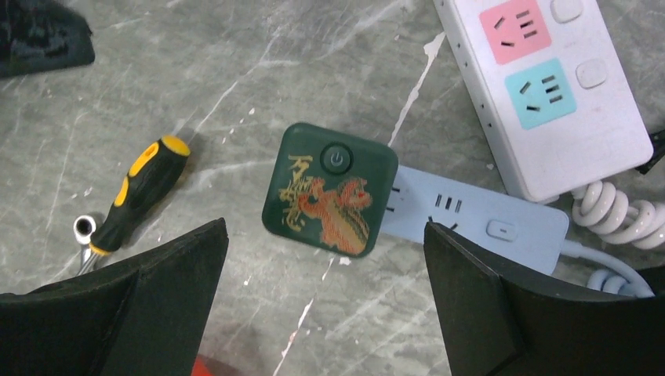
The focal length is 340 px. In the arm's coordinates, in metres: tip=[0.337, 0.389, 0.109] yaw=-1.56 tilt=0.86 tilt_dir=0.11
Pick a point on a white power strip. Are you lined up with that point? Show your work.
White power strip: at (534, 51)
Where the gripper would land, going straight down: (329, 226)
Offset right in the picture ≈ 0.115 m
Offset up in the picture ≈ 0.099 m
Picture right, in the arm's axes = (cos(yaw), sin(yaw)) = (cos(-1.56), sin(-1.56)) = (0.011, -1.000)
Picture up, in the arm's axes = (-sin(yaw), cos(yaw)) = (1.000, 0.011)
Move = offset right × picture right + offset up × picture up = 0.115 × (0.011, -1.000) + 0.099 × (1.000, 0.011) = (0.100, -0.114) m
Target = tip + move = (0.337, 0.389) + (0.100, -0.114) = (0.437, 0.275) m
Distance to move = √(0.100² + (-0.114)²) = 0.152 m
Lined up (within 0.02 m)? 0.152 ≥ 0.02, so no
